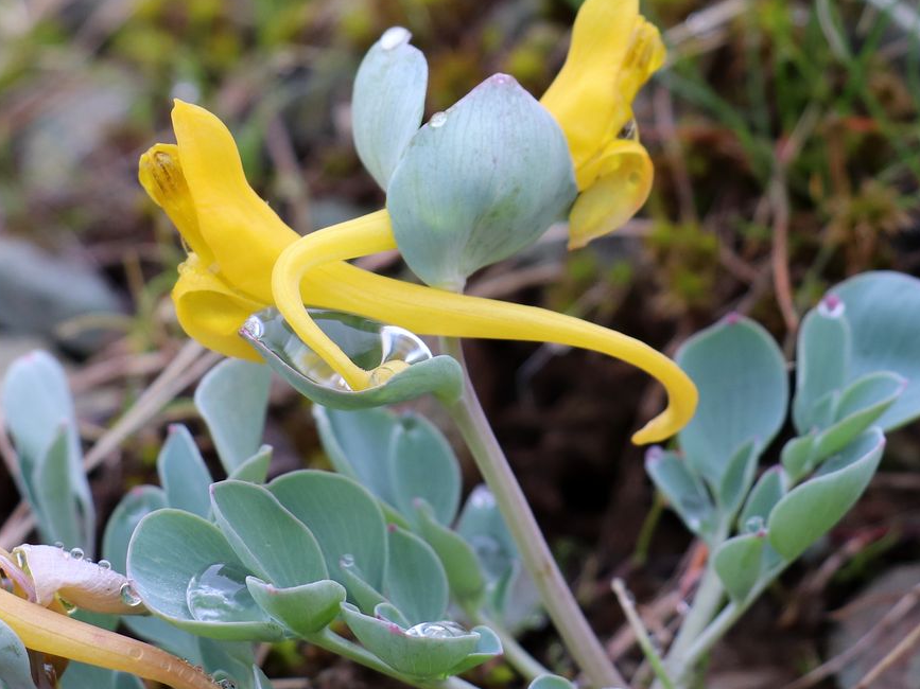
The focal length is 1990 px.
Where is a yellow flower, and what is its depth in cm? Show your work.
Pixel: (327, 280)
Endpoints: (140, 178), (692, 409)
Size in pixels = sqrt((692 - 140)^2 + (409 - 178)^2) = 598 px
Real size: about 3.4 cm
Depth = focal length * real size / size in pixels = 1990 * 3.4 / 598 = 11.3 cm
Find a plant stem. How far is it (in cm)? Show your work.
Pixel: (528, 534)
Endpoints: (443, 341), (603, 686)
Size in pixels = sqrt((603 - 443)^2 + (686 - 341)^2) = 380 px
Real size: about 2.3 cm
Depth = focal length * real size / size in pixels = 1990 * 2.3 / 380 = 12.0 cm
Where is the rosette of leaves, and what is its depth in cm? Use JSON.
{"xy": [828, 412], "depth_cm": 13.0}
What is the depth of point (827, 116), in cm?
16.4
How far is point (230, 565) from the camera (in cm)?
11.8
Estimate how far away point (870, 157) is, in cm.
16.5
